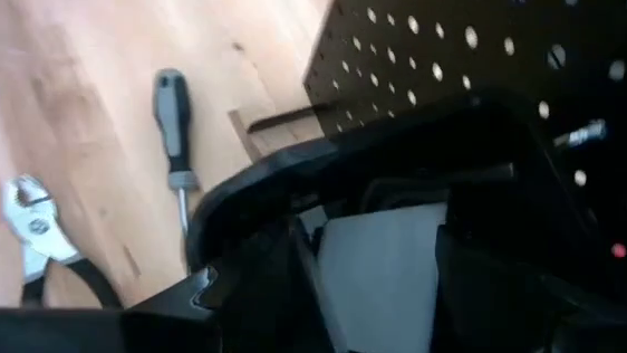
Operator: At what distance from the camera does pixel (156, 148) appear? Round it. Tell me briefly.
Robot: The depth is 31 centimetres.
Operator: What's the range from the camera to pixel (162, 32)? Round it. Tell me briefly.
Robot: It's about 34 centimetres away.
Operator: Depth of pixel (187, 50) from the viewer? Round it. Tell me briefly.
Robot: About 34 centimetres from the camera.
Operator: Which of these is closer to the viewer: pixel (34, 12) or pixel (537, 336)? Tell me briefly.
Robot: Pixel (537, 336) is closer to the camera.
Operator: Find the depth of pixel (78, 102). Round it. Tell me briefly.
Robot: Estimated at 31 centimetres.
Operator: Give me the range from the camera to pixel (233, 172). Round it. Tell me briefly.
Robot: Depth: 32 centimetres.
Operator: How far is pixel (233, 172) away from pixel (537, 336)? Round it. Tell me briefly.
Robot: About 28 centimetres apart.
Operator: How far would I have to move to get from pixel (78, 102) to pixel (162, 32) in a straight line? Round it. Tell me briefly.
Robot: My estimate is 10 centimetres.
